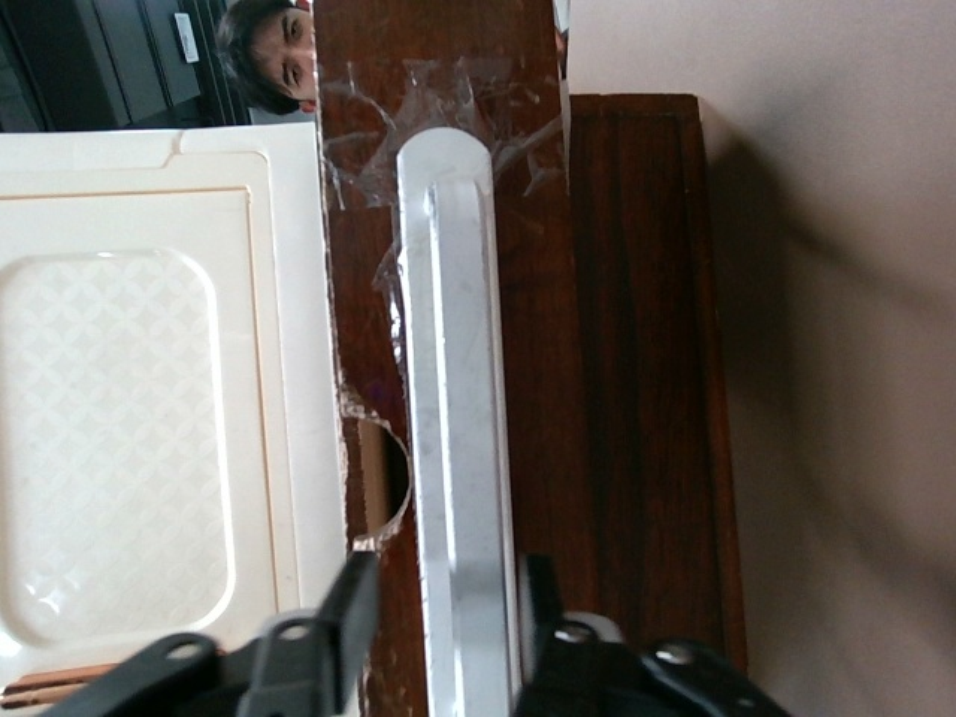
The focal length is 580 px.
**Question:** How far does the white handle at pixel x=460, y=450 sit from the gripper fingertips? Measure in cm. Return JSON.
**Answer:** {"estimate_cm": 3.2}

